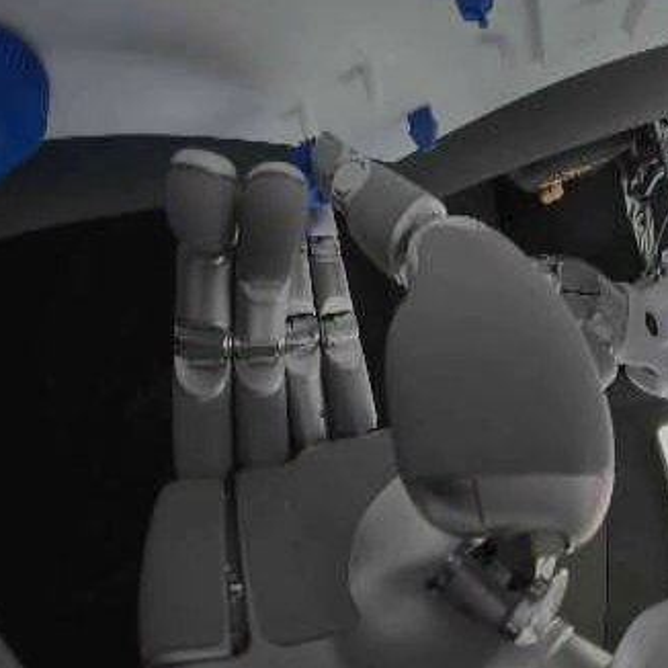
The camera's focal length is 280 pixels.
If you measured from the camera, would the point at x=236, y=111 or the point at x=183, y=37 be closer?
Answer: point at x=183, y=37
